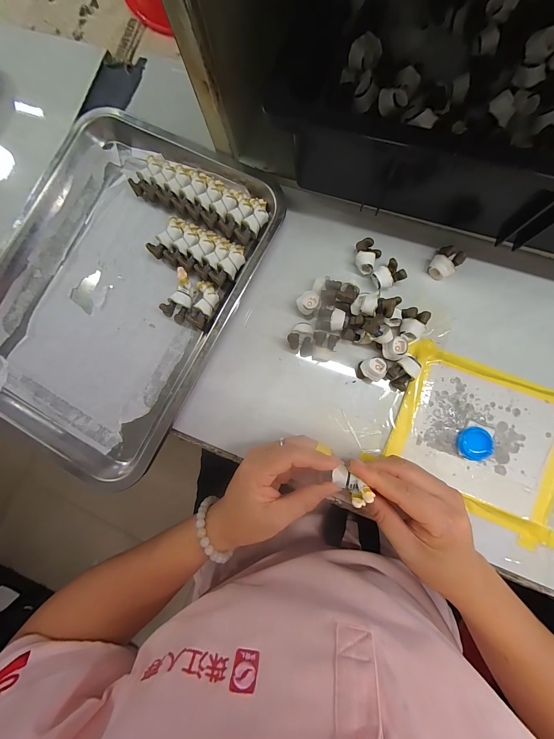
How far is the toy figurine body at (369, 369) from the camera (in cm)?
26.9
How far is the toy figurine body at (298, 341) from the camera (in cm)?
28.0
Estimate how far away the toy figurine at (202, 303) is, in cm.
28.3
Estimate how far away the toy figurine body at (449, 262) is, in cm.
27.5
